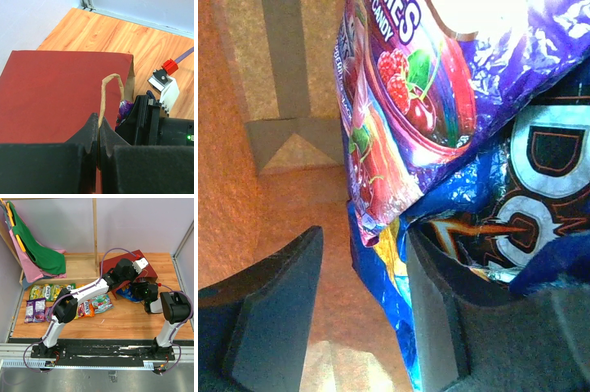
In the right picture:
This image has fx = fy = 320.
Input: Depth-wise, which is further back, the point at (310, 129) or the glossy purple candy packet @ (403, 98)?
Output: The point at (310, 129) is the farther one.
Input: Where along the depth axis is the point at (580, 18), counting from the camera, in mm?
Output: That's 65 mm.
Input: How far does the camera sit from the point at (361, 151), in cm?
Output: Approximately 14.2 cm.
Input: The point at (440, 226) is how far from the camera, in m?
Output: It's roughly 0.127 m from the lens.
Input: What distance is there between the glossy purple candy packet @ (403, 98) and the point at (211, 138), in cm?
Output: Roughly 20.4 cm.
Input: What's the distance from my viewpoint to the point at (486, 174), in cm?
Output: It's about 10.6 cm away.
